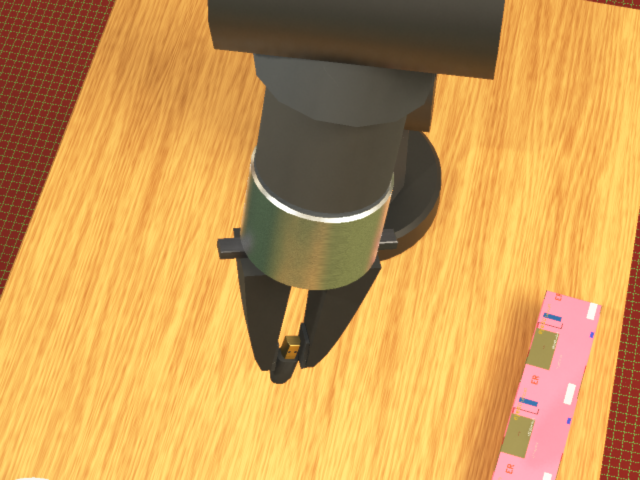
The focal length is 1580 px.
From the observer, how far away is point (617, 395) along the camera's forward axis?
89.49 inches

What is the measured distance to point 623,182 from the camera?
1.351 m

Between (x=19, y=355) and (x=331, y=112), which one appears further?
(x=19, y=355)

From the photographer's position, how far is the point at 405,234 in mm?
1288

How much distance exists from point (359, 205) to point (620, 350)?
1.631 metres

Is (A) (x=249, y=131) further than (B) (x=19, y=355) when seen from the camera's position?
Yes

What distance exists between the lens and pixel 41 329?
127.8 cm

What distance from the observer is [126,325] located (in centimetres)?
127.9

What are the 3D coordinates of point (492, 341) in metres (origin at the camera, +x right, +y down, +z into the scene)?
(0.139, 0.082, 1.270)

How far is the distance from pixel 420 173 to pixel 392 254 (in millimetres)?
72

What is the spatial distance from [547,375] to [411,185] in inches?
8.04

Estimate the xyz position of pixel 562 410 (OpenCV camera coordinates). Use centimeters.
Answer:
(18.4, 12.9, 119.4)

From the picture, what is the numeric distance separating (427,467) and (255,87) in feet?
1.286

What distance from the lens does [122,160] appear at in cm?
136.5

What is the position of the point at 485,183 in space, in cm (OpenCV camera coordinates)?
(14.2, -4.8, 135.1)

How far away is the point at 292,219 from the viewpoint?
0.748 metres

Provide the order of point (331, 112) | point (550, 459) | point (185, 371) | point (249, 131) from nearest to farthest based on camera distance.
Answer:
1. point (331, 112)
2. point (550, 459)
3. point (185, 371)
4. point (249, 131)

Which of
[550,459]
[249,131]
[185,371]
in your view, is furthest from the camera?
[249,131]

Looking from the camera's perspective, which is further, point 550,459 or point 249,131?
point 249,131

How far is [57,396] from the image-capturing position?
1246mm

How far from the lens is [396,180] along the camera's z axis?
4.203ft

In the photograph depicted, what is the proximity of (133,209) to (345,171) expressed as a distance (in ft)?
2.091

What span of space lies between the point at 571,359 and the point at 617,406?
3.552 feet
